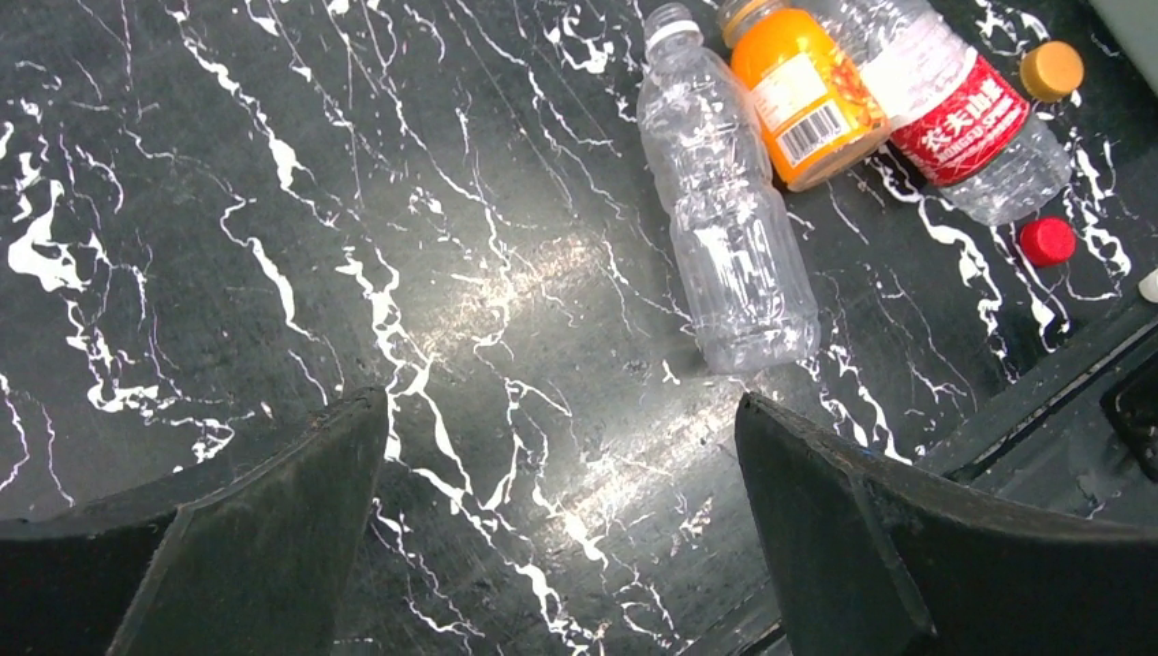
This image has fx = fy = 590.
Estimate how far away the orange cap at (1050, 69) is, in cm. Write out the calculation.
Physical span ≈ 3.9 cm
Endpoints: (1038, 47), (1065, 96)
Span in the image = sqrt((1065 - 1038)^2 + (96 - 47)^2) = 56 px
Depth = focal length * physical span / span in the image = 590 * 3.9 / 56 = 41.1 cm
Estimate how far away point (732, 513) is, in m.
0.34
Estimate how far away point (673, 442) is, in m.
0.34
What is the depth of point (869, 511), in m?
0.08
